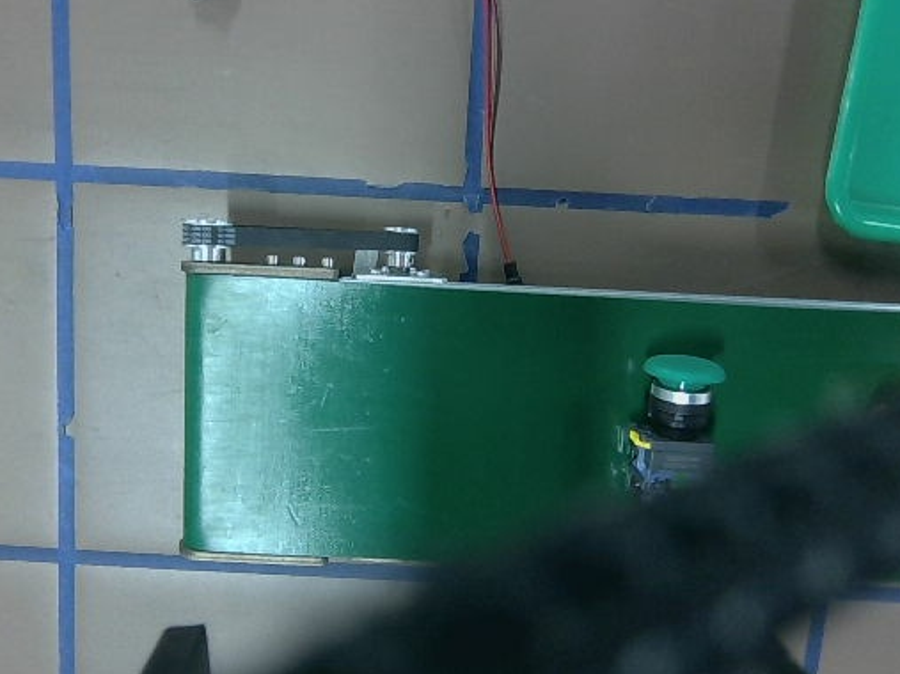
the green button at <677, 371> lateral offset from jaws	Right: 128 mm.
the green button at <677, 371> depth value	407 mm.
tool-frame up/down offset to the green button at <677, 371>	Up: 16 mm.
